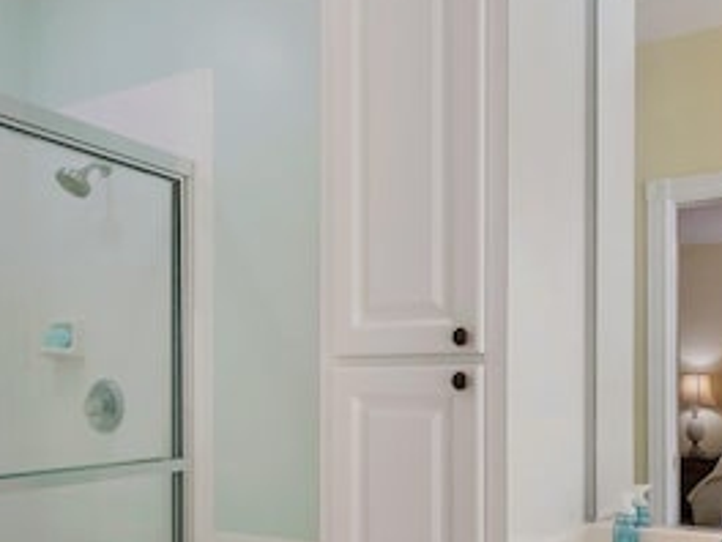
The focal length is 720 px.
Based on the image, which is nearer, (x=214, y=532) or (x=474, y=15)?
(x=474, y=15)

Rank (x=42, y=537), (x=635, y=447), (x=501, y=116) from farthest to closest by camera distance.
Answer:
(x=42, y=537) → (x=635, y=447) → (x=501, y=116)

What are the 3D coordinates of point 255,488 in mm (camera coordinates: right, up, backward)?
(-286, -616, -2010)

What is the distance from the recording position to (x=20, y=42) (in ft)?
9.14

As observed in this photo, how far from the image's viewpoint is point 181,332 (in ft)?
7.27

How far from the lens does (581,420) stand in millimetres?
1447

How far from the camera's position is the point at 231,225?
219 centimetres

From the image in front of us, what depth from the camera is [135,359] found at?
219 cm

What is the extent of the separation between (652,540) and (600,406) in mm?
299

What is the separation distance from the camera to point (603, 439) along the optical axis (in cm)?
147

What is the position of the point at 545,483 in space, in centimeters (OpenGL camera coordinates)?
(35, -39, -127)

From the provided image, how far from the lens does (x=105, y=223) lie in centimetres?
224

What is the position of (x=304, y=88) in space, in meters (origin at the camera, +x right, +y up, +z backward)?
(-0.13, 0.47, -2.08)

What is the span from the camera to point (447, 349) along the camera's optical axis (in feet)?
3.95

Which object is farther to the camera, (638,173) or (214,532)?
(214,532)

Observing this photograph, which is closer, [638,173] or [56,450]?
[638,173]

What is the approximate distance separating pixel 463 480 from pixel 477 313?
278 mm

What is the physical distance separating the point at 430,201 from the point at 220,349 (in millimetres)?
1085

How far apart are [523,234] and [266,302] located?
39.2 inches

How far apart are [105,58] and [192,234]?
2.37 feet

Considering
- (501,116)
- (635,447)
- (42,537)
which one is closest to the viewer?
(501,116)

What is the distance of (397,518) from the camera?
1.21 m

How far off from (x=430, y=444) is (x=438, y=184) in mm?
443
